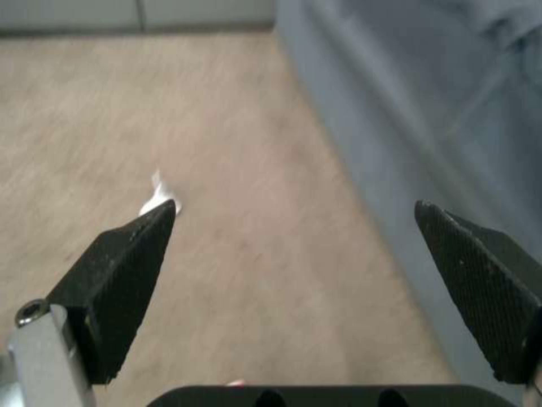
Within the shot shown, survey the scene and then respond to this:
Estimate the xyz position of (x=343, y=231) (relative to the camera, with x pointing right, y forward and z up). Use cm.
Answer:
(14.5, 55.5, -4.2)

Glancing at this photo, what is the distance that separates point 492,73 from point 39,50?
1.044 meters

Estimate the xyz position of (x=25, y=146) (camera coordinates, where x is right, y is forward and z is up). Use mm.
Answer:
(-502, 556, 88)

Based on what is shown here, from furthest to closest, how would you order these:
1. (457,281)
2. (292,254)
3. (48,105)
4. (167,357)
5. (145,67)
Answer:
(145,67)
(48,105)
(292,254)
(167,357)
(457,281)

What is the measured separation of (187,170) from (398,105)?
0.421 meters

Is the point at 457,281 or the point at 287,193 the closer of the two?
the point at 457,281

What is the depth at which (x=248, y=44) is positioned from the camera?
0.996m

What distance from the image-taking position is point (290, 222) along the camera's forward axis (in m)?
0.552

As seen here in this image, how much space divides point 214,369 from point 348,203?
14.59 inches

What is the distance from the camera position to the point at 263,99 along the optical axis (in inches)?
31.52

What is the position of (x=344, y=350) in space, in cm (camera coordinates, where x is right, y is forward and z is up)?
(11.2, 41.9, -16.8)

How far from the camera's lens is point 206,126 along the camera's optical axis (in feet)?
2.285

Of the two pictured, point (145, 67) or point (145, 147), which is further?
point (145, 67)

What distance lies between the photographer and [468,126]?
31.4 centimetres

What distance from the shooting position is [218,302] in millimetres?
439

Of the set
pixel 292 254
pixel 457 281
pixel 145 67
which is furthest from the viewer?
pixel 145 67

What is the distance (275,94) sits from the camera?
82.4 cm

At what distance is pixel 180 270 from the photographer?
0.462 m

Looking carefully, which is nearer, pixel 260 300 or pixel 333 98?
pixel 260 300

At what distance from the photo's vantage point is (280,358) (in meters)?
0.402

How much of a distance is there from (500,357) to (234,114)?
716 millimetres

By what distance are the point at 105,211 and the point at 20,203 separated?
0.452 ft

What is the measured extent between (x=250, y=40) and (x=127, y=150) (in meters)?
0.601
